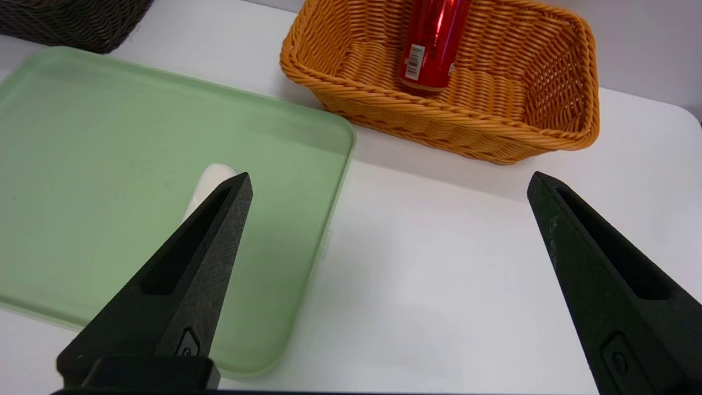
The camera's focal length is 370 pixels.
Guess how far the white bar at pixel column 211, row 173 is from the lens. Tell me briefly.

About 0.301 meters.

How far is the orange basket at pixel column 444, row 119 from where the picture was taken? Tell me briefly.

0.315 meters or so.

Pixel column 412, row 251 is how far from the camera? Tell me briefly.

Approximately 0.343 meters.

